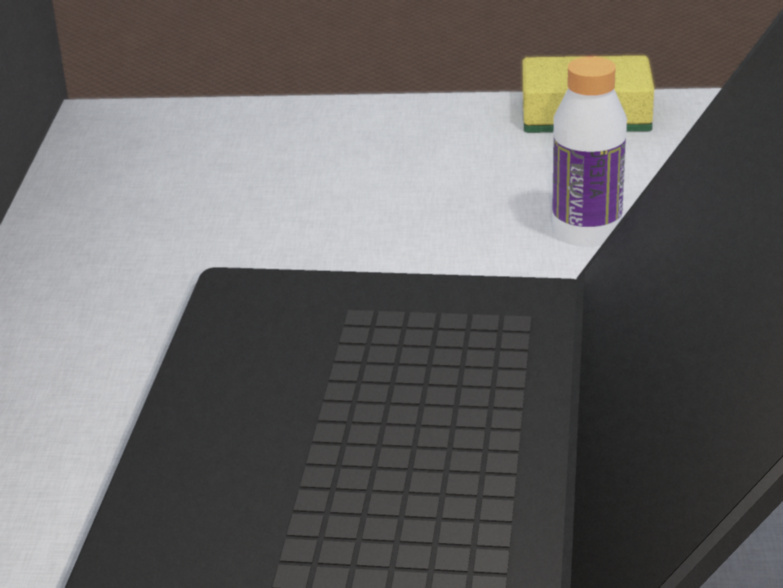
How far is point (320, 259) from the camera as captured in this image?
1038 mm

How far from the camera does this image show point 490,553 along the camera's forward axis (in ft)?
2.531

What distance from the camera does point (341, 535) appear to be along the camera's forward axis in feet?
2.582

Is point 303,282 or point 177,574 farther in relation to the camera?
point 303,282

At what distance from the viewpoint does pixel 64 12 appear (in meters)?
3.867

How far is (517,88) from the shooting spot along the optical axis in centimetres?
339.7

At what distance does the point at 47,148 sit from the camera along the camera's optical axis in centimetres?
119.2

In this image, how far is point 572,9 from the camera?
3754mm

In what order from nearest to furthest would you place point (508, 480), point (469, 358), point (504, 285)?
1. point (508, 480)
2. point (469, 358)
3. point (504, 285)

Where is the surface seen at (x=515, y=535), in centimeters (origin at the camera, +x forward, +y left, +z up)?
(78.3, -6.2, -11.9)

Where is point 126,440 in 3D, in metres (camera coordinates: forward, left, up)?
(0.881, 0.148, -0.082)

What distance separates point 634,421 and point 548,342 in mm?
163

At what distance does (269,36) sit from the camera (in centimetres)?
369.1

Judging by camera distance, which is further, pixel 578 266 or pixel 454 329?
pixel 578 266

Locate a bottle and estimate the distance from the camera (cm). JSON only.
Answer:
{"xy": [588, 155], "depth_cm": 100.2}

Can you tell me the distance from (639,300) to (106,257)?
0.381 meters

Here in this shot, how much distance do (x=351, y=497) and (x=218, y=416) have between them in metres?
0.106

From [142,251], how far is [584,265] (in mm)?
293
